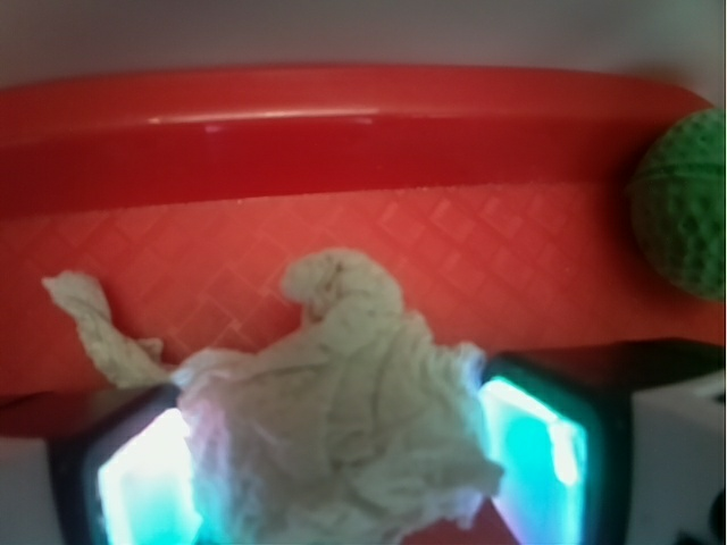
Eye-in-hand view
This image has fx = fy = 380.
[request] Could you estimate how far pixel <160, 350> is from the camera (mm)? Reply in plain English.
[reply] From the viewpoint of this photo, pixel <160, 350> is 66 mm away.
[request] Locate the tray floor with one point.
[reply] <511, 261>
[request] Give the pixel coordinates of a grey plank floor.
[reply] This photo doesn't show any grey plank floor.
[request] Give a pixel on a green knitted ball, and its distance along the optical axis in mm.
[reply] <687, 209>, 60 mm
